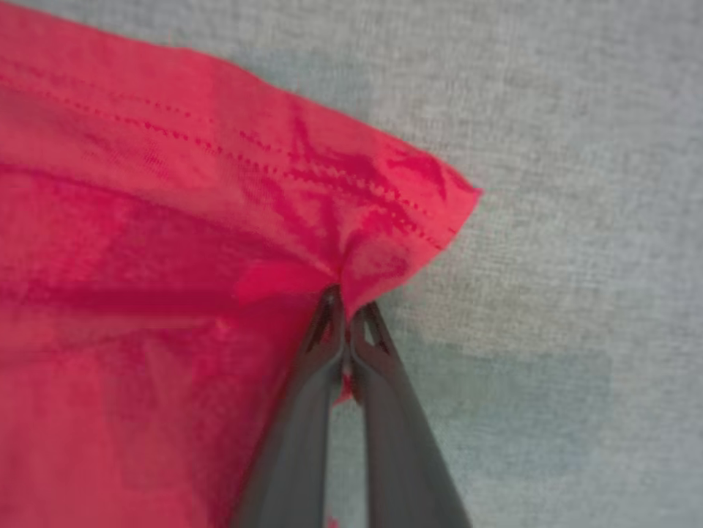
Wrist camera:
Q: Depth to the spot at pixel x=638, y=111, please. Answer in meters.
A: About 0.080 m.
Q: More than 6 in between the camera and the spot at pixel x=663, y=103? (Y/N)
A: N.
